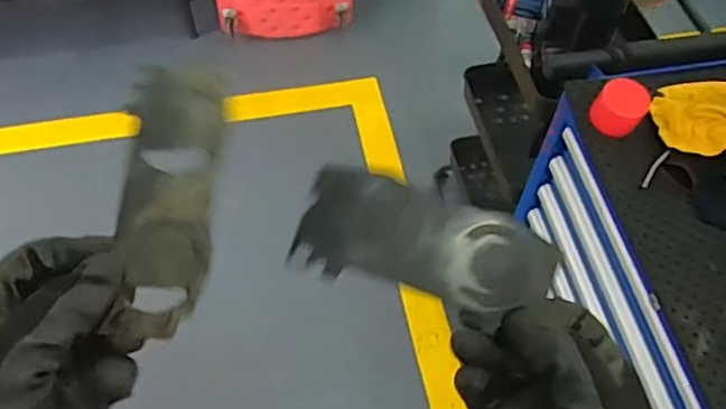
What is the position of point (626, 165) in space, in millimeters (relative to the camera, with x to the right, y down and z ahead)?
(356, -53, 892)

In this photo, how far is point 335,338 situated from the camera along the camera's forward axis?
1655 mm

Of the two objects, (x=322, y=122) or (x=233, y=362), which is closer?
(x=233, y=362)

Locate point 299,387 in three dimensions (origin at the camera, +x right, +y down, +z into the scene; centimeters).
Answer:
(-15.6, 44.9, 162.7)

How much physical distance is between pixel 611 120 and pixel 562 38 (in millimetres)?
379

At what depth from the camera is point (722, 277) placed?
31.82 inches

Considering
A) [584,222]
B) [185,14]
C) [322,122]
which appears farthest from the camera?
[185,14]

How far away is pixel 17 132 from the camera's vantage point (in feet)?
7.172

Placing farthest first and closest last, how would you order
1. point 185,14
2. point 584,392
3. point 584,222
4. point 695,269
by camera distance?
point 185,14, point 584,222, point 695,269, point 584,392

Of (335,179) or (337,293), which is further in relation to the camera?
(337,293)

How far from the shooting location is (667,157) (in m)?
0.890

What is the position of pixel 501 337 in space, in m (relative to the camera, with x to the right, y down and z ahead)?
(0.072, 0.069, 0.344)

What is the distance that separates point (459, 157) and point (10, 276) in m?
1.750

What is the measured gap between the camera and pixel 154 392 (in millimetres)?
1623

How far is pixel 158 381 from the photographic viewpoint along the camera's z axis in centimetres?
163.1

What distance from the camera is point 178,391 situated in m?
1.631

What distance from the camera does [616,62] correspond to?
3.470 feet

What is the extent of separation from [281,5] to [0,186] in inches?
44.93

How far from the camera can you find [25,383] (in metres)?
0.253

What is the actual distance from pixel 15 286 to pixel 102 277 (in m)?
0.043

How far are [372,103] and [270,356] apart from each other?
958 millimetres

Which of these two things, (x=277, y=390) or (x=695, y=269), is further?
(x=277, y=390)

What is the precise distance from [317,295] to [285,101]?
31.77 inches
